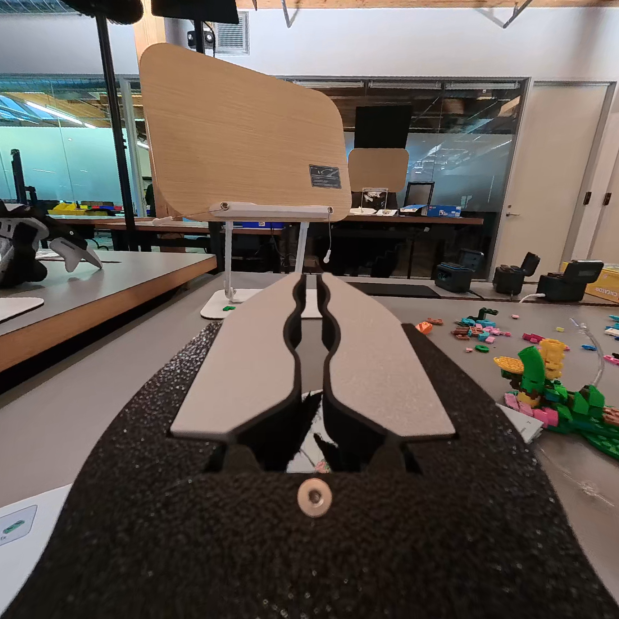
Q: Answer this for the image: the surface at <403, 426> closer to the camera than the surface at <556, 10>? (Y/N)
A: Y.
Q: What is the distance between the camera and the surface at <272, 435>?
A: 0.2 feet.
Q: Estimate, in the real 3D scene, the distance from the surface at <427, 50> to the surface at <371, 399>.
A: 14.8 feet.
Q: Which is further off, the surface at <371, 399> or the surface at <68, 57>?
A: The surface at <68, 57>.
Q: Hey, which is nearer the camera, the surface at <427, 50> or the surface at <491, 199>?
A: The surface at <427, 50>.
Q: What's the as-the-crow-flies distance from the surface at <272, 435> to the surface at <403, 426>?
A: 0.1 feet.
